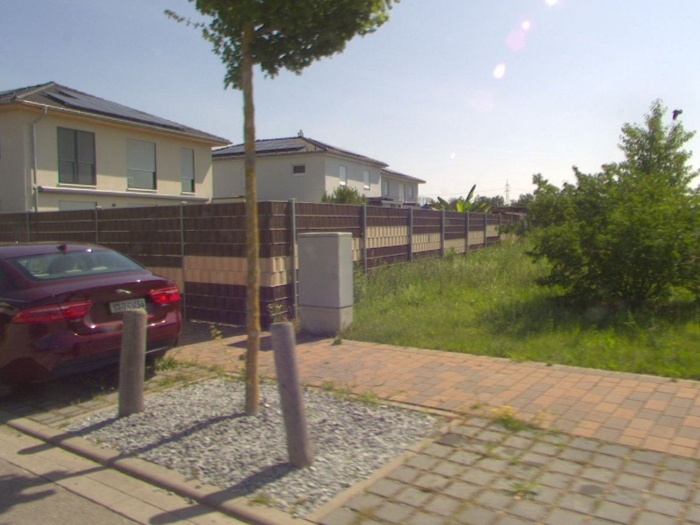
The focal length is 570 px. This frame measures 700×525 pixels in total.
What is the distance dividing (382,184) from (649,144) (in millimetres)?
36115

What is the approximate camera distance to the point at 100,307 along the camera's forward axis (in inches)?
222

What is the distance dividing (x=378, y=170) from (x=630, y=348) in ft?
125

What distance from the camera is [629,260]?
24.6ft

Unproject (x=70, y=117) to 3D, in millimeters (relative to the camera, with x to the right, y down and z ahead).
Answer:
(-10827, -5437, 23043)

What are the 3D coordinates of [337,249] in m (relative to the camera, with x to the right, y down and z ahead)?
(-0.15, -0.17, 7.77)

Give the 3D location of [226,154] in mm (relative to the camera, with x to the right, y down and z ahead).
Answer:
(-8423, -7188, 39967)

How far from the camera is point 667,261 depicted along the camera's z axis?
24.6ft

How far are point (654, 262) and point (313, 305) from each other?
469 centimetres

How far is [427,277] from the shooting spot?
11.6m

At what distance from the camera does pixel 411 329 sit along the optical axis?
7923mm

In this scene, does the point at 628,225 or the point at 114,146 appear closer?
the point at 628,225

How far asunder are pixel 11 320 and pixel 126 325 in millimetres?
1330

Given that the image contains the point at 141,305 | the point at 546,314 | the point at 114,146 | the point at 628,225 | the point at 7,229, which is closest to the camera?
the point at 141,305

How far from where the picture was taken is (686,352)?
594cm

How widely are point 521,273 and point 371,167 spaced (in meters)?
30.3

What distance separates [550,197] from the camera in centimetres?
849

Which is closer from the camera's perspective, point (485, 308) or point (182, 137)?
point (485, 308)

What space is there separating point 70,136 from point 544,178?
20.0m

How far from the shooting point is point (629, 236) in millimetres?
7591

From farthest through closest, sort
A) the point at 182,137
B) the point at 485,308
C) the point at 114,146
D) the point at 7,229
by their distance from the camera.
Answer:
the point at 182,137
the point at 114,146
the point at 7,229
the point at 485,308

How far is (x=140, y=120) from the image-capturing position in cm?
2604

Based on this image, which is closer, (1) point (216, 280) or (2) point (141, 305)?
(2) point (141, 305)
